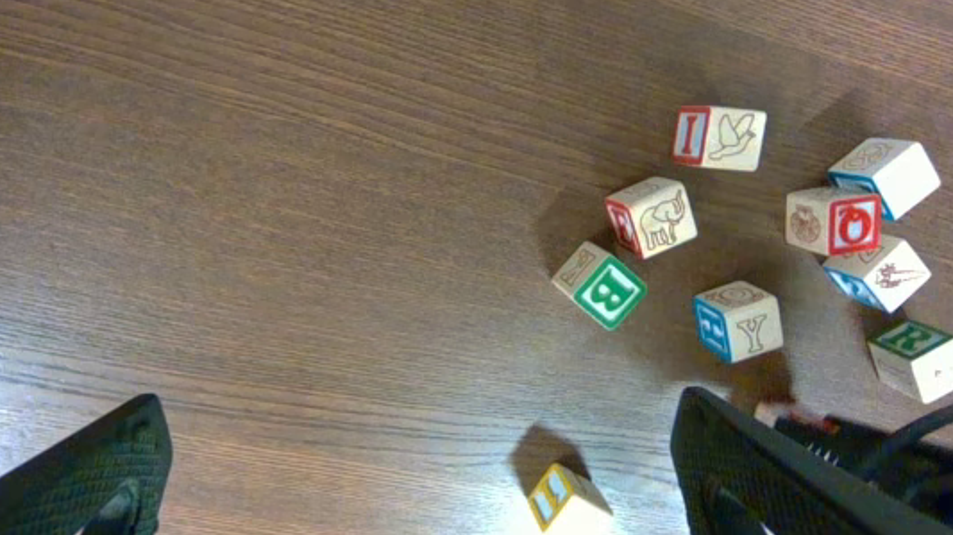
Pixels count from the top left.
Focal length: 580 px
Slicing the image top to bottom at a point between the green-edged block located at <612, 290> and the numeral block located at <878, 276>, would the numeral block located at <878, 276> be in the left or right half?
right
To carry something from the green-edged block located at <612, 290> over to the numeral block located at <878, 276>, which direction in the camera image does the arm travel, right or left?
right
